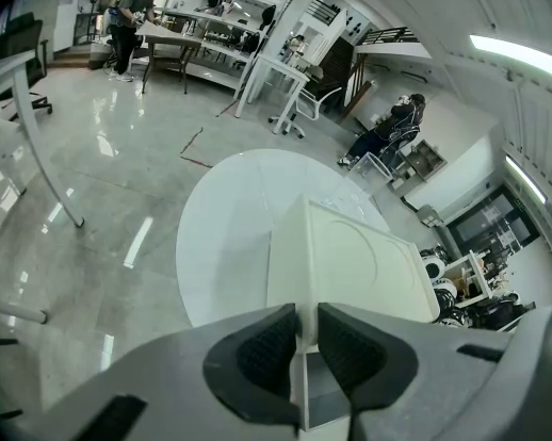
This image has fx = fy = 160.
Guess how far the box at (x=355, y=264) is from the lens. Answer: 13.2 cm
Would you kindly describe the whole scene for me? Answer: The wide-angle view shows a bright indoor workspace with a shiny grey floor, several tables and chairs, and long ceiling lights. In the foreground, a gripper's dark fingers are at a white box-like object on a round white table, with a clear container nearby. In the background, one person is seated on a chair and someone else is standing near a table, while shelves and assorted equipment fill the edges of the room.
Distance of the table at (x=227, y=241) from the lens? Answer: 19.6 cm
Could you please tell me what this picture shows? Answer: A gripper with dark, textured fingers is at the edge of a white box-like object on a round white table in a large indoor workspace.
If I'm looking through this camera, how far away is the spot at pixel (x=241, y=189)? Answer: 25.1 cm
